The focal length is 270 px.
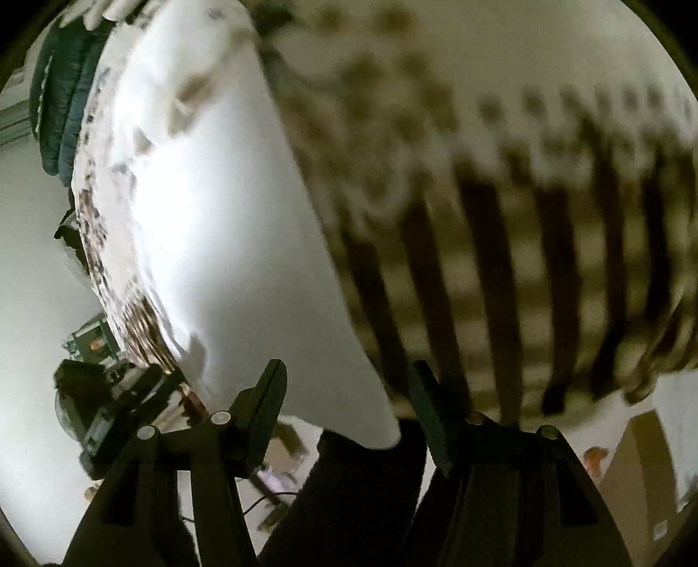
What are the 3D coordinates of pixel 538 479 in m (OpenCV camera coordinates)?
(0.052, 0.052, 0.045)

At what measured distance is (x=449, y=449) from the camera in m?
0.063

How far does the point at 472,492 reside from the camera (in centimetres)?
4.5

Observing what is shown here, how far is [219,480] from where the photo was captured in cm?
4.7

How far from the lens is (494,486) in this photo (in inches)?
1.75

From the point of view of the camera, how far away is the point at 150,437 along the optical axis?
0.184 ft

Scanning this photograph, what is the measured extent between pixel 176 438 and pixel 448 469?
0.080 m

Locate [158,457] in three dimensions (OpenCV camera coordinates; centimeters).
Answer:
(-5.6, 4.9, 5.1)

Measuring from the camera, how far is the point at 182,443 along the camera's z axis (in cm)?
5.7

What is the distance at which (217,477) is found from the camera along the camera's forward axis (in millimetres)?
48

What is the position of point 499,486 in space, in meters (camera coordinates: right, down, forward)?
(0.037, 0.048, 0.044)

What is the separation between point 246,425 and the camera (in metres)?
0.069

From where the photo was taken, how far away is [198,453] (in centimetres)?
5.4
